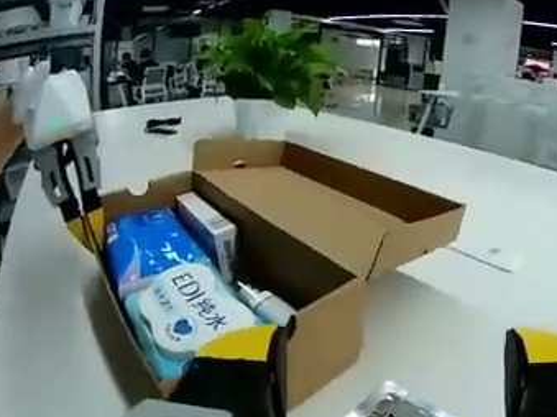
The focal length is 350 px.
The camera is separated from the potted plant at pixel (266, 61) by 0.80 m.
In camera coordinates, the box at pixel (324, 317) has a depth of 0.22 m.
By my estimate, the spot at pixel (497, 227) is 0.47 m from the camera.
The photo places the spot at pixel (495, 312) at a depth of 0.30 m.
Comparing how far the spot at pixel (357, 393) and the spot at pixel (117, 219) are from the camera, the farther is the spot at pixel (117, 219).
